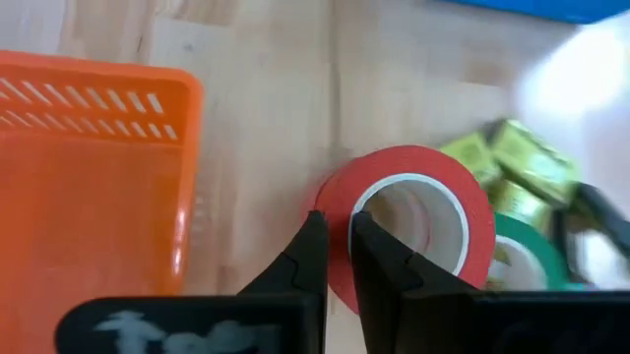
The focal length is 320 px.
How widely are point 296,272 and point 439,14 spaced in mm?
201

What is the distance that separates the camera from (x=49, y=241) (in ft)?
0.479

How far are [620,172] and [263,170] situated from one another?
0.228m

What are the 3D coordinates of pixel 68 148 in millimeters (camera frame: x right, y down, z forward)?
(-119, -14, 153)

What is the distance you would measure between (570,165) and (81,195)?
0.858 feet

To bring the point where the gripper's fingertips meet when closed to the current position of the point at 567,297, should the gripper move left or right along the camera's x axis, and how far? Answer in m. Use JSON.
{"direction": "right", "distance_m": 0.019}

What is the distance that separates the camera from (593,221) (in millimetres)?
165

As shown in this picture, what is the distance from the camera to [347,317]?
6.44 inches

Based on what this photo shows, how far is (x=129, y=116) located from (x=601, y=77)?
288 mm

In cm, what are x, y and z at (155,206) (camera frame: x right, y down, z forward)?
(-7.8, 1.4, 15.6)

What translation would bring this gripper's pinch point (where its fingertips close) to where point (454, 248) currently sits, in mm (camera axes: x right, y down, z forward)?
(39, 6, 3)

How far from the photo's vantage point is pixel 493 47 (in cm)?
20.4

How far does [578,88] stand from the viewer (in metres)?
0.209

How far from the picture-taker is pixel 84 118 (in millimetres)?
137

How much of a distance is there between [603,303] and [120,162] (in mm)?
177

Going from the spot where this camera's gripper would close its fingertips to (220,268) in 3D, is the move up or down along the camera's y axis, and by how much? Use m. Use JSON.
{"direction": "down", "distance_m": 0.027}

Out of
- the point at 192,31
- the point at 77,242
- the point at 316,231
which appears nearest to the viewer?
the point at 316,231

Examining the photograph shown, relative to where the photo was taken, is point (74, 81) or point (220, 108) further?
point (220, 108)

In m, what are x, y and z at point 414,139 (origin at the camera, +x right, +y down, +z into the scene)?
(0.058, -0.022, 0.185)

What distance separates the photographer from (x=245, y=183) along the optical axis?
0.545 ft

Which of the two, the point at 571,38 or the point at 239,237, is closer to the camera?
the point at 239,237

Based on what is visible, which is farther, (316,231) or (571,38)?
(571,38)

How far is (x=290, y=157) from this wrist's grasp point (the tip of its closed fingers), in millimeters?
73

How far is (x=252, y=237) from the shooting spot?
0.162m

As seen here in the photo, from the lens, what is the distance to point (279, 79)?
17.8cm

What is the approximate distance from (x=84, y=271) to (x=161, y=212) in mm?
42

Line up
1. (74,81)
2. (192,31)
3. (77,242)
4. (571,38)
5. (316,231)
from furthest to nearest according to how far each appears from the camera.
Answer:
(571,38) > (192,31) > (77,242) > (74,81) > (316,231)
